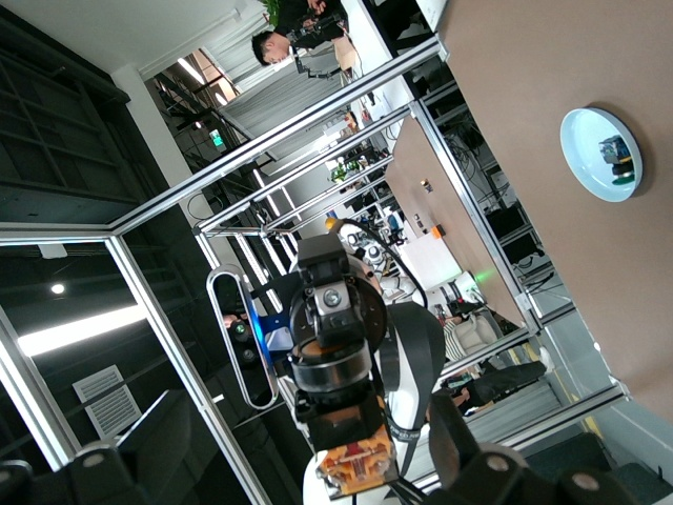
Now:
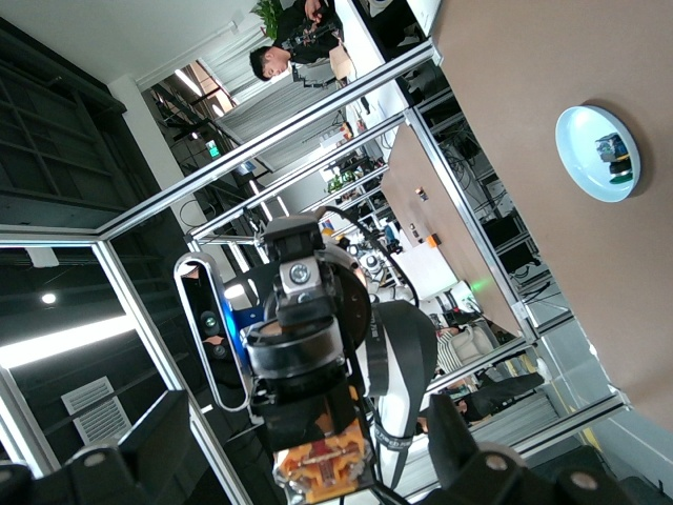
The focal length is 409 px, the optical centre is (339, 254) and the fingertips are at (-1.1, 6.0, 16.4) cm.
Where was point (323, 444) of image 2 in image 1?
[356, 446]
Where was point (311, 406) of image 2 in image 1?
[346, 416]
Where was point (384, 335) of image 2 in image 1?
[395, 335]
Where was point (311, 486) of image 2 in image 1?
[346, 480]
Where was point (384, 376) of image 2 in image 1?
[395, 373]
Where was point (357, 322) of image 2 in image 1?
[374, 330]
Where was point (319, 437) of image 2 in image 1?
[353, 440]
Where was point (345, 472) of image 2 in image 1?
[374, 469]
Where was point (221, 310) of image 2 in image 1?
[250, 319]
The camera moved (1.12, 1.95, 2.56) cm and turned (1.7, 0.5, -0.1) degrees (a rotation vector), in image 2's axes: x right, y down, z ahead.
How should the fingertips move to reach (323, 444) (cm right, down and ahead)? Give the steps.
Same point in image 1: (356, 446)
Lens distortion: small
With the camera's turn undone = (356, 446) rotated by (-1.7, -0.5, 0.1) degrees = (352, 461)
Shift in x = 352 - 323 = 29 px
Pixels from centre = 352 - 339 = 13 px
Depth = (focal length * move right - pixels from centre * move ahead) / shift = (409 * 1.12 - 13 * 2.56) / 29 = (458.08 - 33.28) / 29 = 424.8 / 29 = 14.6 cm
Right of the camera = (x - centre x) * depth / focal length = (323 - 339) * 14.6 / 409 = -0.6 cm
Down from the camera = (y - centre y) * depth / focal length = (444 - 254) * 14.6 / 409 = 6.8 cm
Offset = (right, down, depth) - fingertips = (-0.6, 6.8, 14.6) - (-1.1, 6.0, 16.4) = (0.5, 0.8, -1.8) cm
Is that point where the fingertips would close? yes
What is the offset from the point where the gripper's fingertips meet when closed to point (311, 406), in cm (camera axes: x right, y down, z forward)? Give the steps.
Same point in image 1: (346, 416)
Lens distortion: small
With the camera's turn undone = (346, 416) rotated by (-1.7, -0.5, 0.1) degrees = (342, 430)
Shift in x = 342 - 311 = 31 px
Pixels from centre = 342 - 339 = 3 px
Depth = (focal length * move right - pixels from centre * move ahead) / shift = (409 * 1.12 - 3 * 2.56) / 31 = (458.08 - 7.68) / 31 = 450.4 / 31 = 14.5 cm
Right of the camera = (x - centre x) * depth / focal length = (311 - 339) * 14.5 / 409 = -1.0 cm
Down from the camera = (y - centre y) * depth / focal length = (406 - 254) * 14.5 / 409 = 5.4 cm
Offset = (right, down, depth) - fingertips = (-1.0, 5.4, 14.5) - (-1.1, 6.0, 16.4) = (0.1, -0.6, -1.9) cm
Is that point where the fingertips would close? yes
